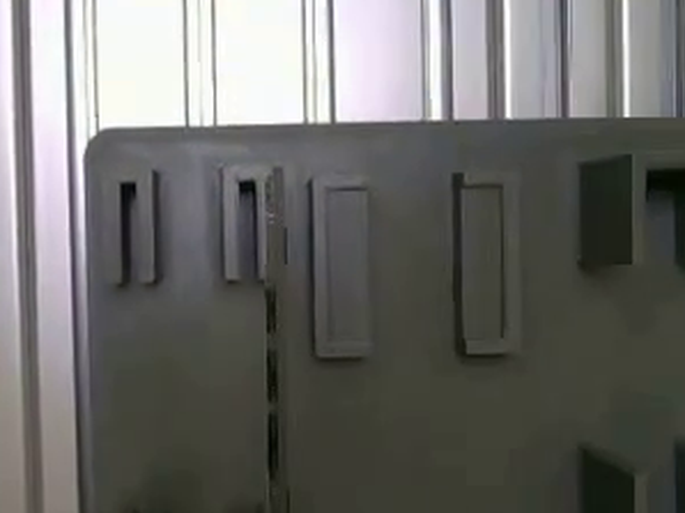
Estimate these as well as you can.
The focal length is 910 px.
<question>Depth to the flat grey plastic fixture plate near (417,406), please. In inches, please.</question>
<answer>11.9 in</answer>
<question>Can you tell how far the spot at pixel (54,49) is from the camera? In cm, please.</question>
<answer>29.2 cm</answer>
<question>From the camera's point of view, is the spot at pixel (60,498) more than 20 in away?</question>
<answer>No</answer>
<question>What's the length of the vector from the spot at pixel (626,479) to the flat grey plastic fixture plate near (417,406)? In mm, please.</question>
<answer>65 mm</answer>
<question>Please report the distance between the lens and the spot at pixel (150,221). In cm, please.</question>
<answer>27.5 cm</answer>
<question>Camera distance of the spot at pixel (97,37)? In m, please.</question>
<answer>0.295 m</answer>
